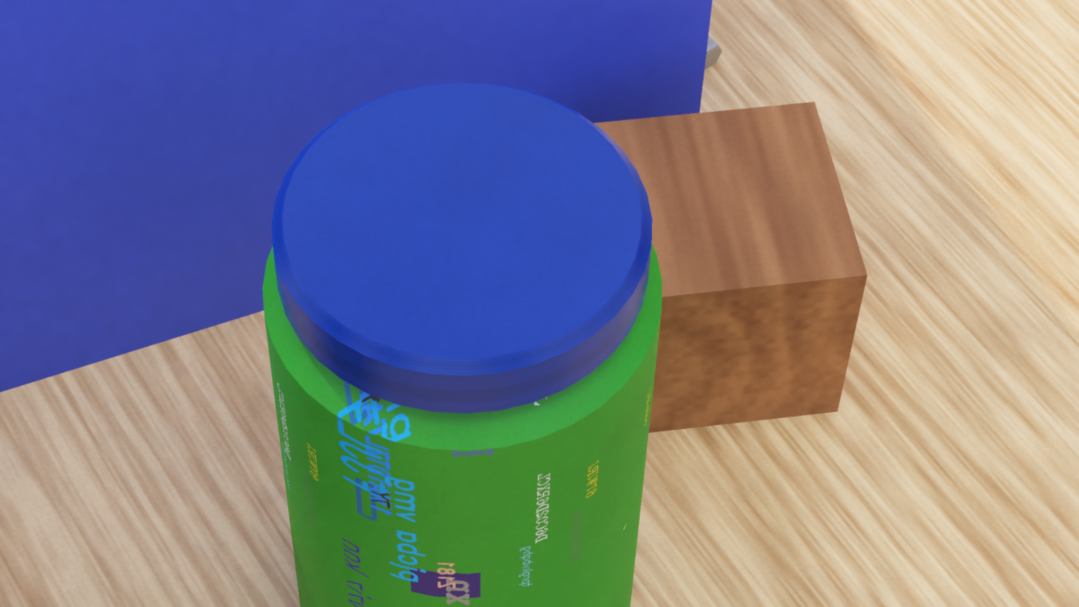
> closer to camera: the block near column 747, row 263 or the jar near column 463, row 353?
It looks like the jar is nearer.
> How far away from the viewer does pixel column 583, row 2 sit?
Pixel column 583, row 2 sits about 20.9 inches away.
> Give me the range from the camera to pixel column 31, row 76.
18.8 inches or so.
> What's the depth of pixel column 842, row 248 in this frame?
The camera is 20.3 inches from pixel column 842, row 248.
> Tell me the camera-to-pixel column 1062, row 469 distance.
About 21.5 inches.
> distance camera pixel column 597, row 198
Maybe 15.7 inches.
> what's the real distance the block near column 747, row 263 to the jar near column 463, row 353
Estimated: 5.9 inches.
